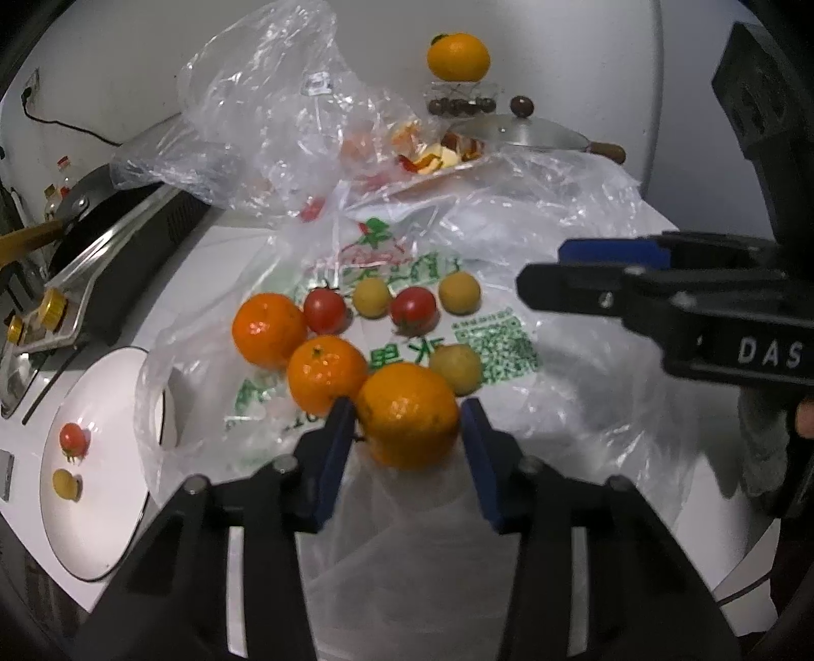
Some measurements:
What's the actual width across the red tomato at pixel (413, 310)?

1.1 inches

Which one is deeper in the image, the plastic bag at pixel (405, 574) or the red tomato at pixel (413, 310)?

The red tomato

